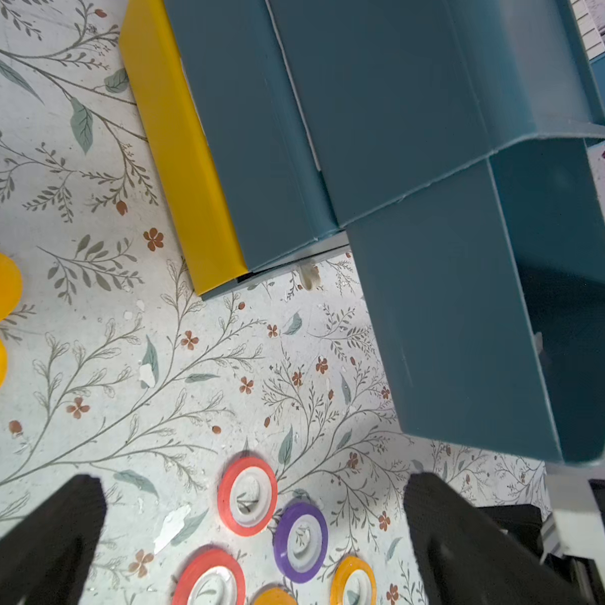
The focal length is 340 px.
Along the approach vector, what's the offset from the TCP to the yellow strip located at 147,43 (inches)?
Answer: 8.6 in
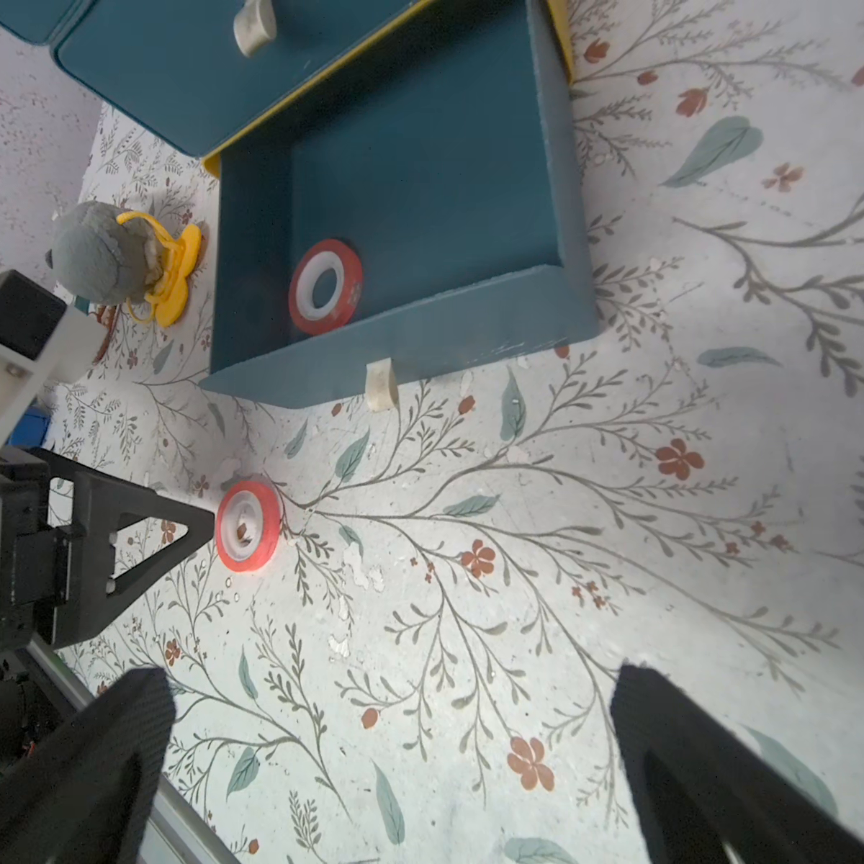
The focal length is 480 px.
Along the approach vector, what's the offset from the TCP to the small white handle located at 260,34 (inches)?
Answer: 6.2 in
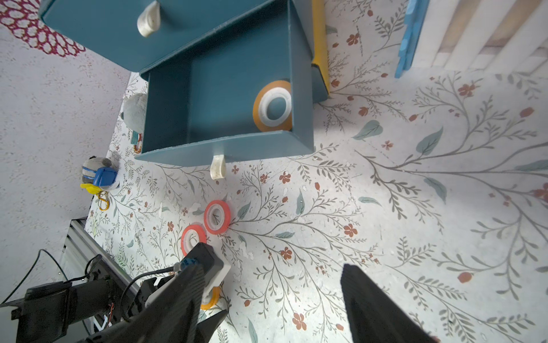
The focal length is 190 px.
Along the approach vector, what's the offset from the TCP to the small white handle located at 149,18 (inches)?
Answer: 4.2 in
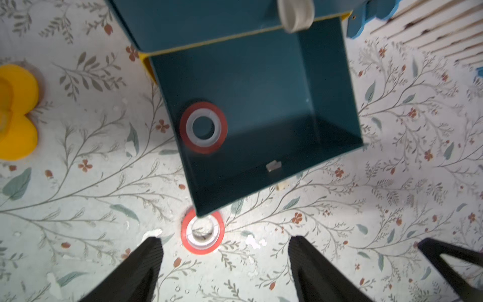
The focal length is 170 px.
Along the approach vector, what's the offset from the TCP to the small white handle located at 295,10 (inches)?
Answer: 1.7 in
